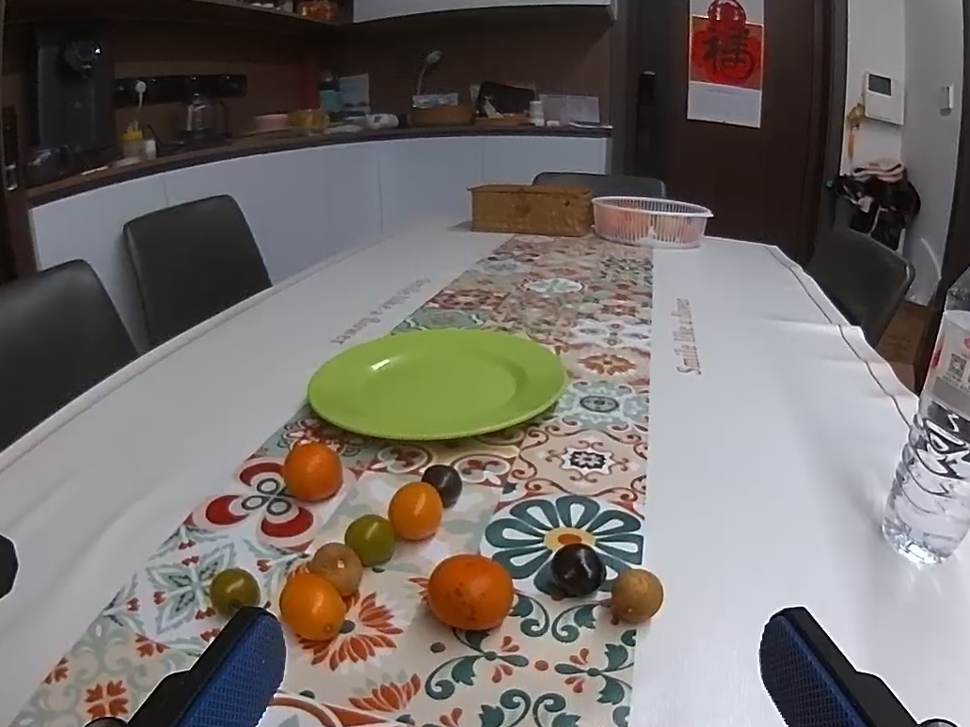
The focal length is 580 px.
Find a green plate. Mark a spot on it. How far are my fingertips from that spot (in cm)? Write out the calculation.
Where the fingertips would meet: pixel (528, 596), depth ~ 12.9 cm
Green plate: pixel (418, 386), depth ~ 49.2 cm
Forward = object depth - fingertip depth = 49.2 - 12.9 = 36.3 cm
Right of the fingertips ~ -9.2 cm
Down from the fingertips ~ -8.0 cm
Distance = sqrt(forward**2 + right**2 + down**2) = sqrt(36.3**2 + (-9.2)**2 + (-8.0)**2) = 38.3 cm
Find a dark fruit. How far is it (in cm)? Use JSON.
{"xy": [574, 563], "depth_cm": 28.1}
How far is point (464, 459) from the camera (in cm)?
40.1
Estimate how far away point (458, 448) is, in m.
0.415
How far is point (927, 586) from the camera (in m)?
0.282
